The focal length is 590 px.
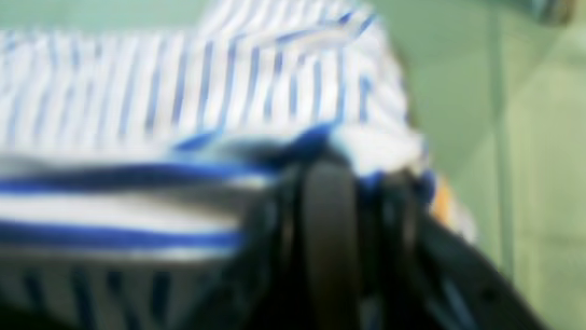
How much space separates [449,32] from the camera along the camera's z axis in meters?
0.463

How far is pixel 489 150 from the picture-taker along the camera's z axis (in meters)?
0.374

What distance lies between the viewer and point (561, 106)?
39.2 centimetres

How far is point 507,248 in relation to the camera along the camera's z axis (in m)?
0.321

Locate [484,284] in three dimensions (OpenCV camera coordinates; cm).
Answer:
(2.8, 1.7, 8.1)

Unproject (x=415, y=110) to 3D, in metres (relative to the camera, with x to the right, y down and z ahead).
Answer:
(0.085, -0.036, 0.408)

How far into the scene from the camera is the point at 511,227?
33.0 centimetres

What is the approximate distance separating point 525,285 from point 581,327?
0.036 meters

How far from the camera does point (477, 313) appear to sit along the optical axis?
0.245 feet

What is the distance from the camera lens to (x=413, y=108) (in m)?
0.410

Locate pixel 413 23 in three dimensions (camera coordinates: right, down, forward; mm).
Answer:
(96, -109, 475)

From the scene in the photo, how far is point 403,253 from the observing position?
0.093m

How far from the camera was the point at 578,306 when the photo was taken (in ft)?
0.951

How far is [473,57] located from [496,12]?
0.199ft

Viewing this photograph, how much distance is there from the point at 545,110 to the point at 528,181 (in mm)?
68
